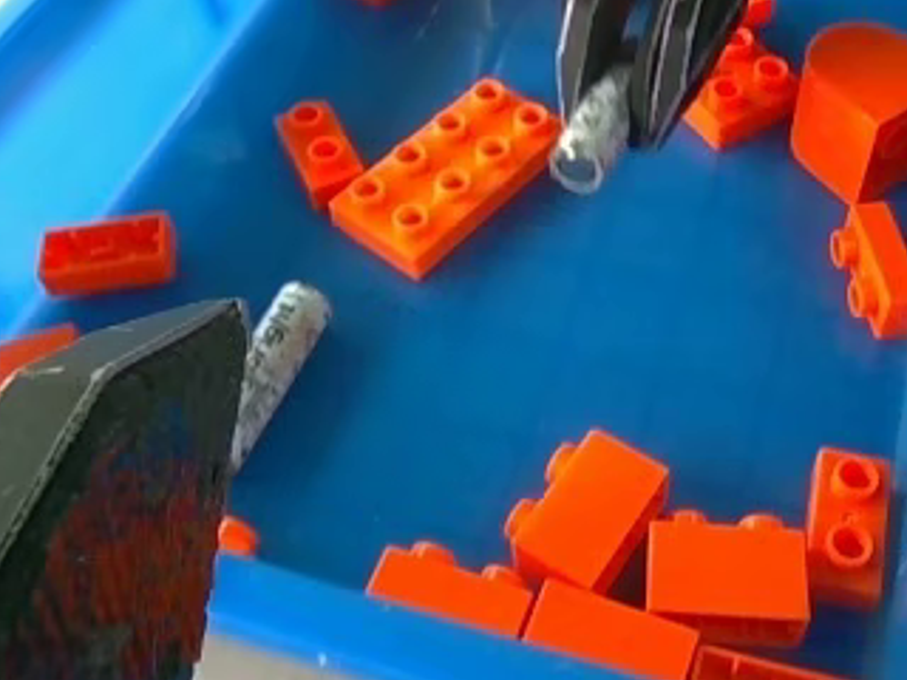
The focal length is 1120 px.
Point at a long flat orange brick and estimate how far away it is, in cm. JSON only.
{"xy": [457, 174], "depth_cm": 27.3}
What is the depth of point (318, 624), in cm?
16.4
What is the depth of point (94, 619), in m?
0.068
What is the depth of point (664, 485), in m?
0.218
